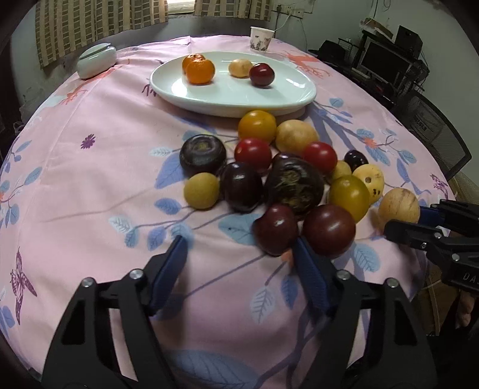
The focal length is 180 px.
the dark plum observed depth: 11 centimeters.
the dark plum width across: 3 centimeters.
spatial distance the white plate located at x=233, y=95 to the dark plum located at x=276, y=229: 20 centimeters.
